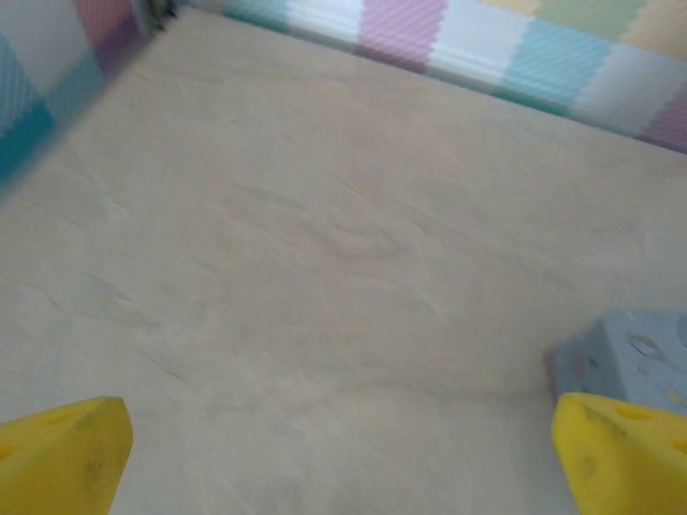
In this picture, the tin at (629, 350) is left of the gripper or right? right
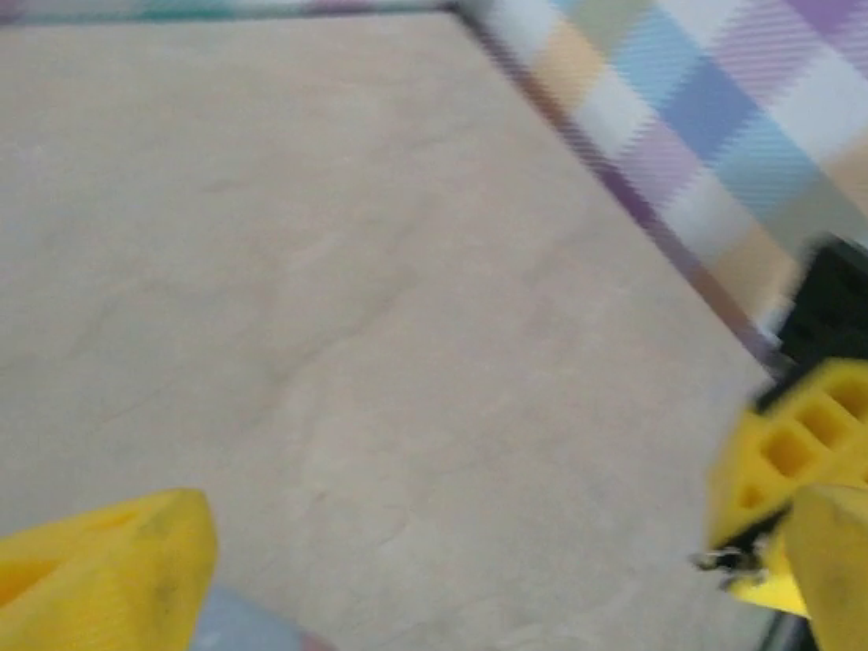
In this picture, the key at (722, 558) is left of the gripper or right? right
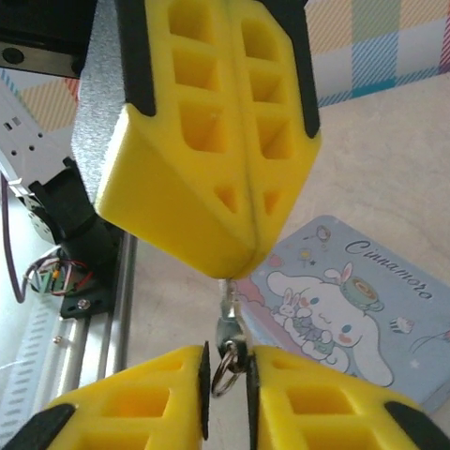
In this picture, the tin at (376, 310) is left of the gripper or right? right
